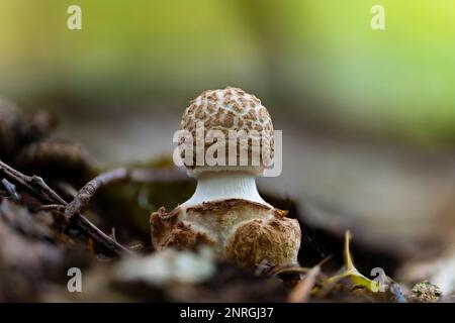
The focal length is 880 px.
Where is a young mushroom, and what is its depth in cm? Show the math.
Pixel: (228, 184)
Opposite edges: (217, 91), (236, 262)
Span in pixels = √((236 − 217)² + (262 − 91)²) = 172 px
Physical span ≈ 5.0 cm
Distance = focal length × physical span ÷ span in pixels = 880 × 5.0 ÷ 172 = 25.6 cm
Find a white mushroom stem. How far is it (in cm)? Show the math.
Pixel: (224, 188)
Opposite edges: (182, 204), (256, 187)
Span in pixels = √((256 − 182)² + (204 − 187)²) = 76 px
Physical span ≈ 2.3 cm
Distance = focal length × physical span ÷ span in pixels = 880 × 2.3 ÷ 76 = 26.6 cm
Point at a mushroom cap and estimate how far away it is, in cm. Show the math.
Pixel: (233, 129)
Opposite edges: (180, 128), (273, 136)
Span in pixels = √((273 − 180)² + (136 − 128)²) = 93 px
Physical span ≈ 2.7 cm
Distance = focal length × physical span ÷ span in pixels = 880 × 2.7 ÷ 93 = 25.5 cm
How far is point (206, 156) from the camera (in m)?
0.258
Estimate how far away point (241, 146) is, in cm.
25.6
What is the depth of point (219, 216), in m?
0.257
